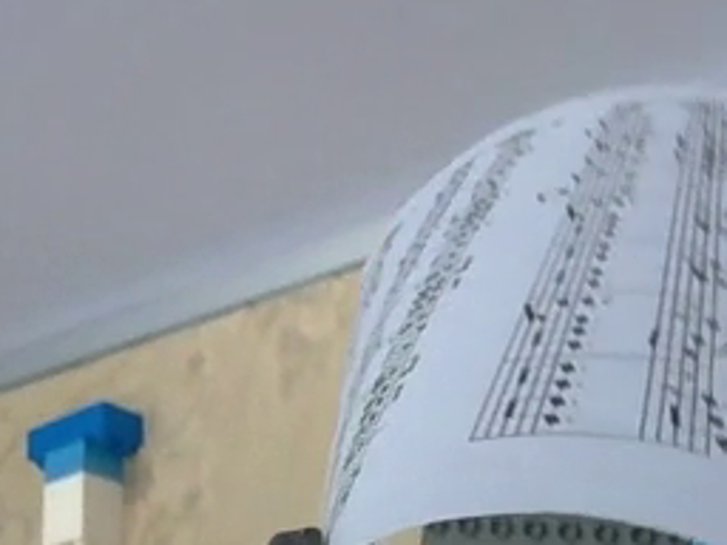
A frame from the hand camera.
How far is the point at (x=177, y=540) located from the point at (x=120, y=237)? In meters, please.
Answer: Somewhere around 0.171 m.
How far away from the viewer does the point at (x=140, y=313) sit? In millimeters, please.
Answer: I'd estimate 740 mm.
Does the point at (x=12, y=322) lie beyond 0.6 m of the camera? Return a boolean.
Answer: True
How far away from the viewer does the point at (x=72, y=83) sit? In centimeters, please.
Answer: Roughly 56.7 cm from the viewpoint.
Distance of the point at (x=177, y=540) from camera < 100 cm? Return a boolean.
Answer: True
